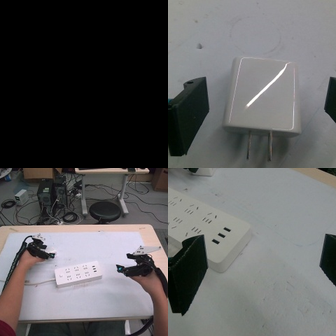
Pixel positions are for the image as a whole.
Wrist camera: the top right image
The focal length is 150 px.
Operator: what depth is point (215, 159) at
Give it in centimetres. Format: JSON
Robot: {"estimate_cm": 9.9}
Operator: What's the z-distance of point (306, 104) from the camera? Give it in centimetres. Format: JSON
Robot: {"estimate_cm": 12.1}
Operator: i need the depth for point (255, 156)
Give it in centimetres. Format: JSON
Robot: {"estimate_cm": 10.2}
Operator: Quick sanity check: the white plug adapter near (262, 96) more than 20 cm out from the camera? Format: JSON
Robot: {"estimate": false}
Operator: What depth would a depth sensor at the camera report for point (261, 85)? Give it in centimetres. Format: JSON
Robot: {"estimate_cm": 9.7}
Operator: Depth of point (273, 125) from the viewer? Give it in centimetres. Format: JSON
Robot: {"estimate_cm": 8.7}
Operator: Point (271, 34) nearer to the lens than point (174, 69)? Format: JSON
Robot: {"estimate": false}
